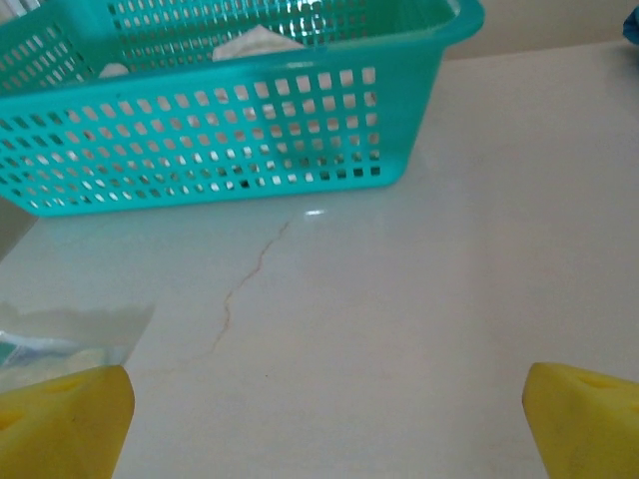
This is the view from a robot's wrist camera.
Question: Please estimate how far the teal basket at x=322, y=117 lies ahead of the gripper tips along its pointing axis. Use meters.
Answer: 0.142 m

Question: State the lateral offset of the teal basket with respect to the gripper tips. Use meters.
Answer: left: 0.001 m

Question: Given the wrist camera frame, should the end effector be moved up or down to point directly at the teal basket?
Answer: up

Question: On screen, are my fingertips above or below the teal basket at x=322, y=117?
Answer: below

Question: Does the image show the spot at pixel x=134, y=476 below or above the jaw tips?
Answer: below

